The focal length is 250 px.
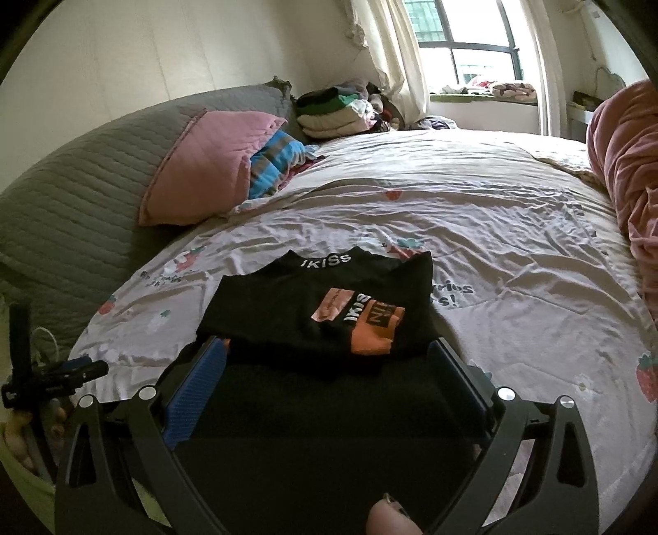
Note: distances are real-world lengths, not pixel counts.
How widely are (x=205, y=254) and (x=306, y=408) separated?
1.795 feet

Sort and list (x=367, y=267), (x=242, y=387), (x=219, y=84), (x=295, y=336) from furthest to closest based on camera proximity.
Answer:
(x=219, y=84), (x=367, y=267), (x=295, y=336), (x=242, y=387)

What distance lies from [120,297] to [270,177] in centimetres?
63.9

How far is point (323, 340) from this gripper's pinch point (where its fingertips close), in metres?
0.190

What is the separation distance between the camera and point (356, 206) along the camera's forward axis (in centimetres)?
62.5

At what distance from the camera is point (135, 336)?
426 mm

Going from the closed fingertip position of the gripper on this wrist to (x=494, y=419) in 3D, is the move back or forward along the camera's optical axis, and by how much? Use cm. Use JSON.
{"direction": "back", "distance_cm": 7.3}

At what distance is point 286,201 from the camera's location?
73.8 centimetres

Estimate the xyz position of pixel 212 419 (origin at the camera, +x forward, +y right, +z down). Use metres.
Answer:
(0.243, -0.138, 0.179)

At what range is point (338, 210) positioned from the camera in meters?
0.633

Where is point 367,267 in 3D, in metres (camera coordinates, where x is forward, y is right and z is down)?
(0.430, 0.069, -0.005)

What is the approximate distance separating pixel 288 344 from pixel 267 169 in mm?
716

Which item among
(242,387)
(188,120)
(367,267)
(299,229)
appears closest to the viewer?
(242,387)

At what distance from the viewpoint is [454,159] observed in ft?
2.674

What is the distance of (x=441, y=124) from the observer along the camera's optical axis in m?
1.883

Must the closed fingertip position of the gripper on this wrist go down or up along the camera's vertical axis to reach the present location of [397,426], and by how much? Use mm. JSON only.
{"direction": "down", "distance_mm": 116}

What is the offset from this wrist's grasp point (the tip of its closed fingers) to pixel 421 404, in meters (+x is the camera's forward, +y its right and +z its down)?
(0.089, 0.096, 0.100)

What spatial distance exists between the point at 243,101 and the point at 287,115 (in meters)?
0.394

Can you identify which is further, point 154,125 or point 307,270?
point 154,125

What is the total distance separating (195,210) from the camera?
759 mm

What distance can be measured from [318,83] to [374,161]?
1.989 m

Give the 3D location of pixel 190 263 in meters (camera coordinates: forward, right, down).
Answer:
(0.641, -0.387, -0.019)

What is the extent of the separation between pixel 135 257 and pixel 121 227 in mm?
125

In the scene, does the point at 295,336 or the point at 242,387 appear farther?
the point at 295,336

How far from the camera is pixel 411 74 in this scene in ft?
5.757

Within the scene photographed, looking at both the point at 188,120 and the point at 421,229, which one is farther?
the point at 188,120

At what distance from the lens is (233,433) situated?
227 mm
